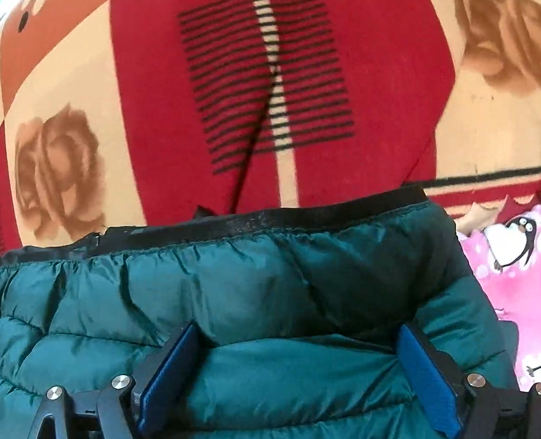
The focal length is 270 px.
foreground pick, point column 418, row 97 vs point column 112, row 198 ... point column 418, row 97
sensor-to-point column 183, row 206 distance (meters) ... 0.201
point column 165, row 397 range from camera (meters) ... 0.072
more distant: point column 146, row 109 or point column 397, row 323 ... point column 146, row 109
depth reading for point column 128, row 78 (meters) ... 0.181
Euclidean distance point column 165, row 397 to point column 418, row 97 (meters) ... 0.222
